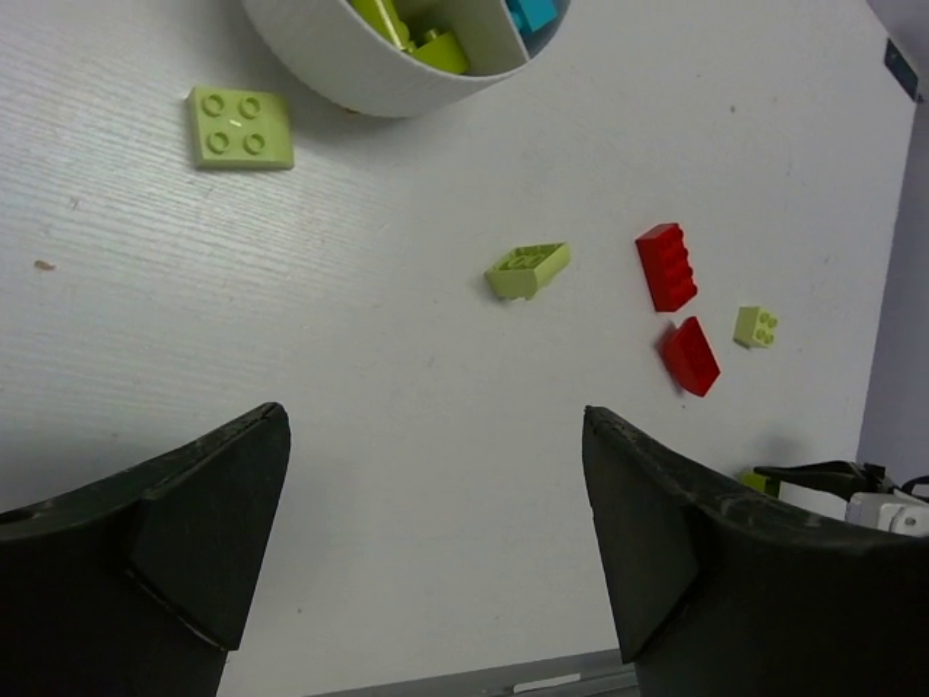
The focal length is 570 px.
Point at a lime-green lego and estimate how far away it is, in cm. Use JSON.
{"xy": [240, 129], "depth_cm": 26.0}
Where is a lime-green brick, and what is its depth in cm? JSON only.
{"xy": [756, 325], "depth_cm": 52.3}
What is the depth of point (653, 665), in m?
0.095
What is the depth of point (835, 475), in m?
0.467
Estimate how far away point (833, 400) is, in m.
0.665
